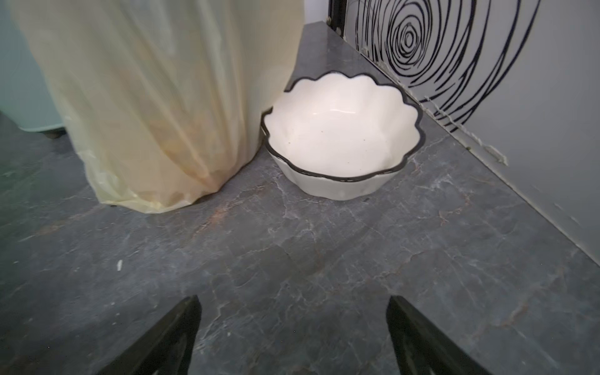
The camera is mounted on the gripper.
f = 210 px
I need to know whether the tied yellowish bag at pixel (155, 97) is less than 9 centimetres from the hand's fingertips.
No.
State whether the scalloped white bowl at pixel (341, 191) appears left or right of the gripper. Use a full sentence.
The side of the gripper that the scalloped white bowl at pixel (341, 191) is on is the right.
How much more must the gripper move forward for its fingers to be level with the scalloped white bowl at pixel (341, 191)? Use a full sentence.
The forward offset of the scalloped white bowl at pixel (341, 191) from the gripper's fingertips along the gripper's axis is 8.6 centimetres.
